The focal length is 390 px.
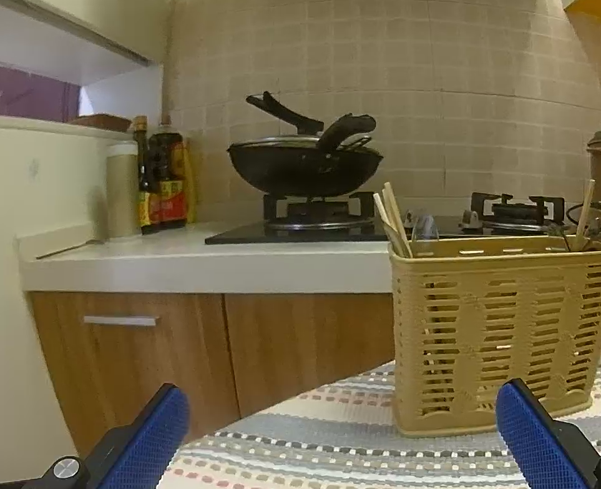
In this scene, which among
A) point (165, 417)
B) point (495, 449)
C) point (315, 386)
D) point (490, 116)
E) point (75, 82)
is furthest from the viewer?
point (75, 82)

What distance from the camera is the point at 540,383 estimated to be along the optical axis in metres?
0.244

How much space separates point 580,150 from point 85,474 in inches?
49.06

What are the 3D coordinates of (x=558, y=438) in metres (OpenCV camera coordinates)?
(0.059, 0.044, 0.065)

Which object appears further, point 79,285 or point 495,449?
point 79,285

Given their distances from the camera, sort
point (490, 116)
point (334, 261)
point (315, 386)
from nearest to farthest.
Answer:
1. point (334, 261)
2. point (315, 386)
3. point (490, 116)

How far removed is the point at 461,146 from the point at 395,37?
1.186 feet

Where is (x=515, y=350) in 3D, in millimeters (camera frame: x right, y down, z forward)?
(158, 76, 243)

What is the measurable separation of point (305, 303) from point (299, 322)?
0.028 metres

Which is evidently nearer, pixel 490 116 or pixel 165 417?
pixel 165 417

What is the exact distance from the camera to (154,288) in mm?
500

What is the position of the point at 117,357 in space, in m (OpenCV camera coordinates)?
(-0.297, 0.171, 0.544)

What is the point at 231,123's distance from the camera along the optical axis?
3.446ft

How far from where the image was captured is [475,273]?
0.234 metres

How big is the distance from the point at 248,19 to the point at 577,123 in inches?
40.12

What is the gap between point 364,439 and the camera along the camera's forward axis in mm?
273

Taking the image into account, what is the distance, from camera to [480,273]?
233mm

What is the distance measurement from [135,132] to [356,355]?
0.693 m

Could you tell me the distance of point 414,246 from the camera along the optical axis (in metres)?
0.302

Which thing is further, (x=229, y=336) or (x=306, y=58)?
(x=306, y=58)

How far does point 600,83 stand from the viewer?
0.844 meters

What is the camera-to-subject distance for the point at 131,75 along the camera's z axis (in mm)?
1045

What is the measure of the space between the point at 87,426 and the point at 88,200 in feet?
1.530
